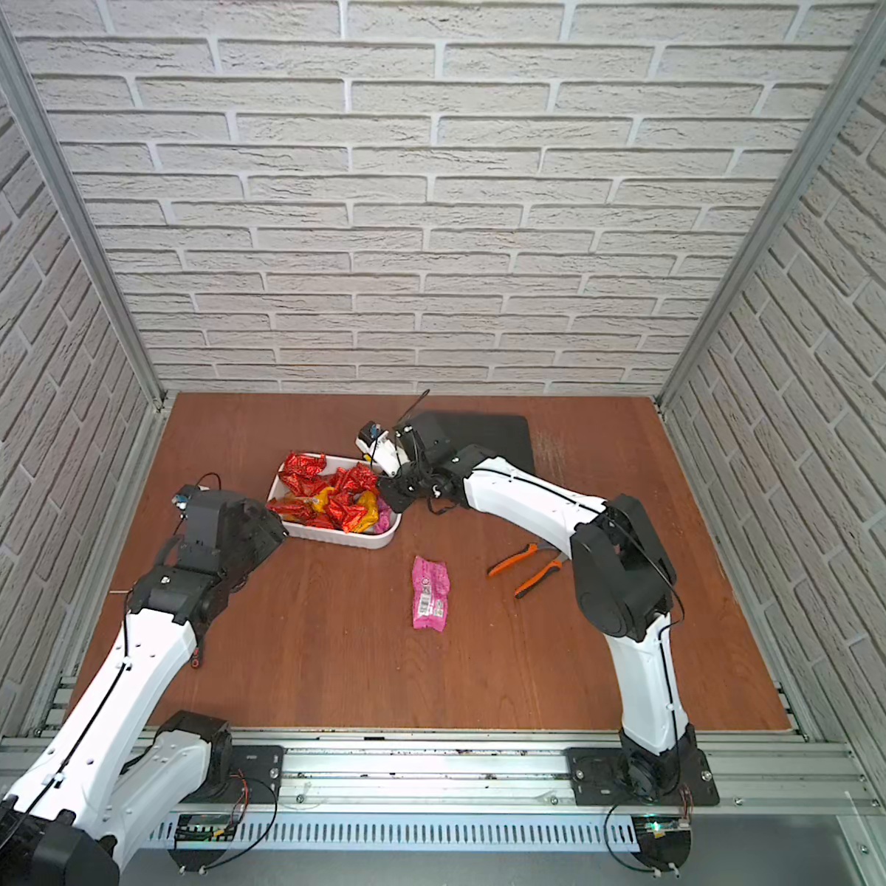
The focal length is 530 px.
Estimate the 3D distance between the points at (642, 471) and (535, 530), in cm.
60.0
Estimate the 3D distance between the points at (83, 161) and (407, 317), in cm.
62.1
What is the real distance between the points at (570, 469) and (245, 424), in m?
0.705
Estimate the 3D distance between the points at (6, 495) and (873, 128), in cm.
133.1
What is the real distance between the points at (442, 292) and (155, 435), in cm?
69.4
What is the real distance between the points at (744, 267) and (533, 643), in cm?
77.7
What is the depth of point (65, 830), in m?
0.384
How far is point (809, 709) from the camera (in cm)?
85.8
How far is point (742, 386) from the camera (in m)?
1.012
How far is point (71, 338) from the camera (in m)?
0.939
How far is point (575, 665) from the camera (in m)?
0.861
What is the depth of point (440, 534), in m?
1.006
